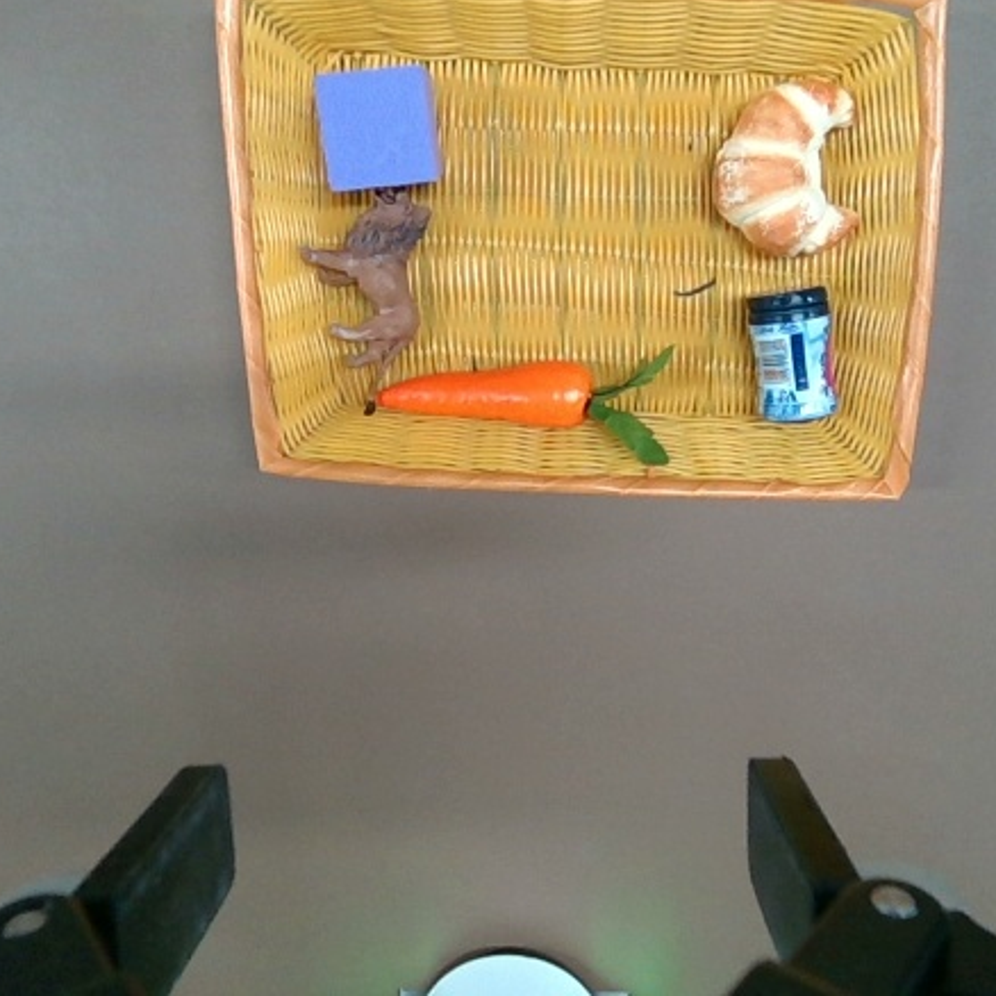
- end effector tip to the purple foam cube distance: 16.1 inches.
